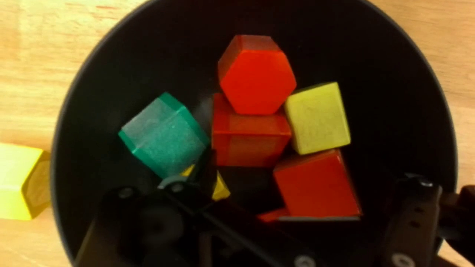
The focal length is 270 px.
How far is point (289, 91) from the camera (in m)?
0.139
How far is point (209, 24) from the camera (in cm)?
12.9
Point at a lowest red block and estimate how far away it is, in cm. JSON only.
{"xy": [318, 189], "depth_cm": 14.8}
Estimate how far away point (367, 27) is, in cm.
12.3
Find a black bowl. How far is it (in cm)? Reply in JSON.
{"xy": [59, 129], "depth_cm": 10.5}
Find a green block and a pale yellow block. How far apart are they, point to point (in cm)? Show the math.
Green block: pixel (163, 135), depth: about 14.2 cm
Pale yellow block: pixel (318, 121), depth: about 14.2 cm
Gap across the image: about 8.1 cm
Depth gap = 14.2 - 14.2 = 0.0 cm
Total distance = sqrt(gap across the image^2 + depth gap^2) = sqrt(8.1^2 + 0.0^2) = 8.1 cm
